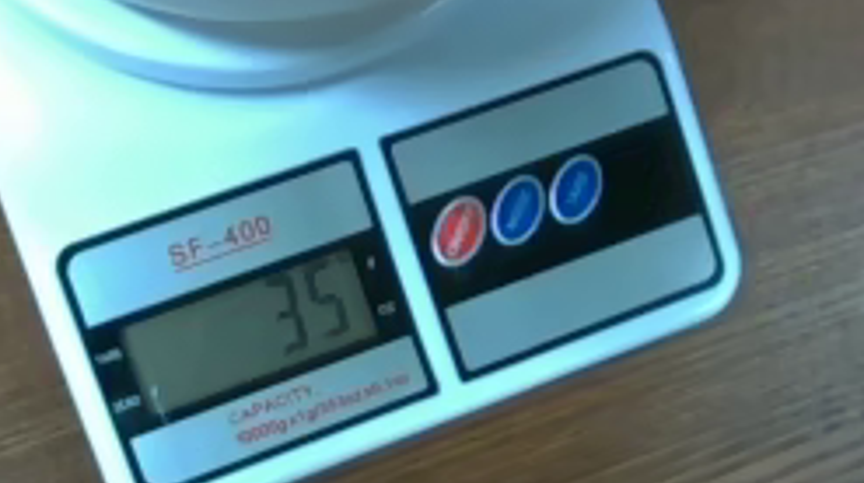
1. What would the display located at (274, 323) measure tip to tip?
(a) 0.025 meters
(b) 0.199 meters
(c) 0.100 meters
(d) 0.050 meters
(d) 0.050 meters
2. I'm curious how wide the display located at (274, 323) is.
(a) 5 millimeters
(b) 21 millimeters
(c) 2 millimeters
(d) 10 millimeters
(b) 21 millimeters
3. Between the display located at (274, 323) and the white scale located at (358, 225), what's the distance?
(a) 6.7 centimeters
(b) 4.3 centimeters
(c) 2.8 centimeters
(c) 2.8 centimeters
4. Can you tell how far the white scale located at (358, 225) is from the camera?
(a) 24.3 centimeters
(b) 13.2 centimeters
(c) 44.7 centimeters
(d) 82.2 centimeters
(a) 24.3 centimeters
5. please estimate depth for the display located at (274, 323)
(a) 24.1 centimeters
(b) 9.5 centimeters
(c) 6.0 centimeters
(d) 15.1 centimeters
(a) 24.1 centimeters
